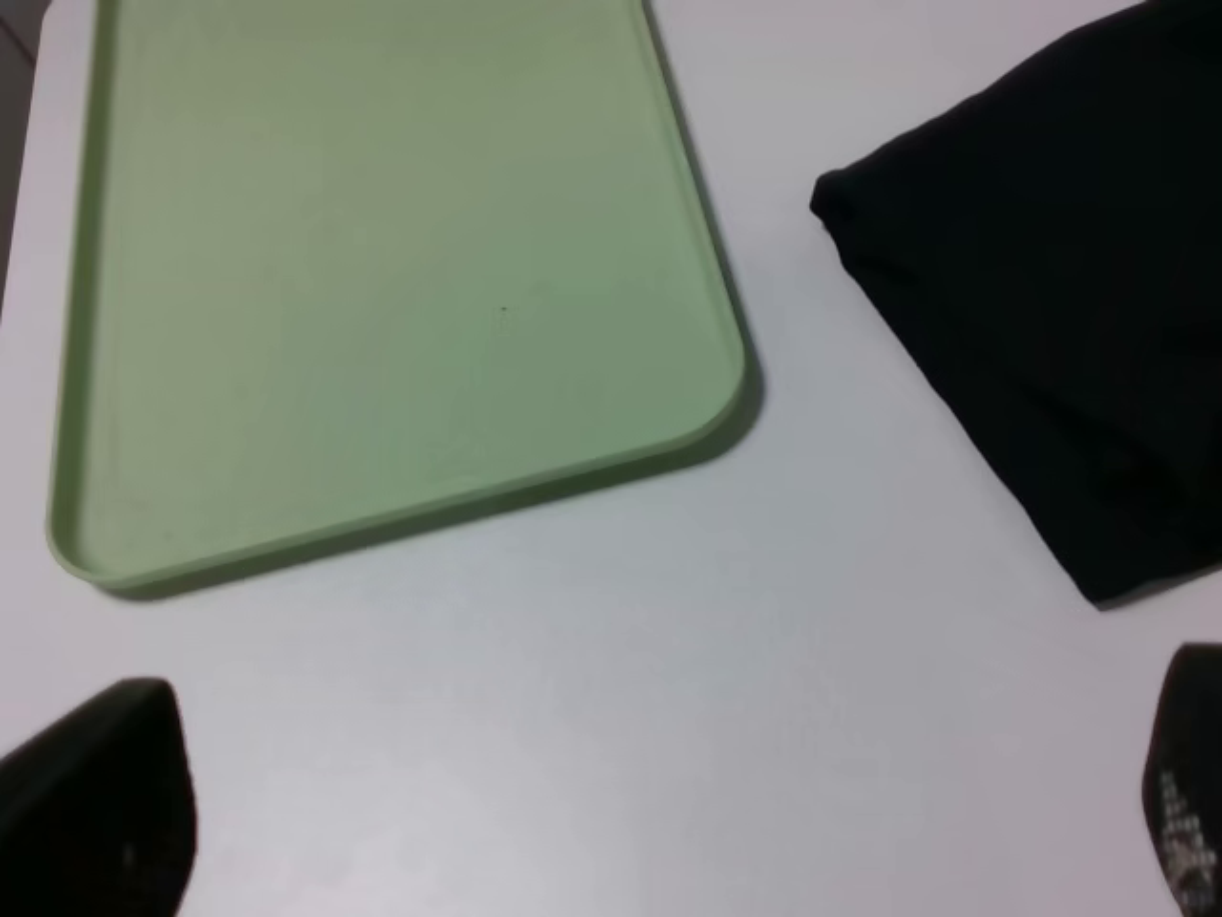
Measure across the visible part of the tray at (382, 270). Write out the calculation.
True span ≈ 27.7 cm
Edges: (69, 298), (736, 298)
Span in pixels = 736 - 69 = 667 px
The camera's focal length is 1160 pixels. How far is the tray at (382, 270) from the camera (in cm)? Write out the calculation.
Distance = focal length × true span / span in pixels = 1160 × 27.7 / 667 = 48.2 cm
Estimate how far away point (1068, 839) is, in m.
0.33
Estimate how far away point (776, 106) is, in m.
0.49
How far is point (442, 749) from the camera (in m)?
0.37
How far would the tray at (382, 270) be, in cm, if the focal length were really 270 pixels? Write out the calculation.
Distance = focal length × true span / span in pixels = 270 × 27.7 / 667 = 11.2 cm
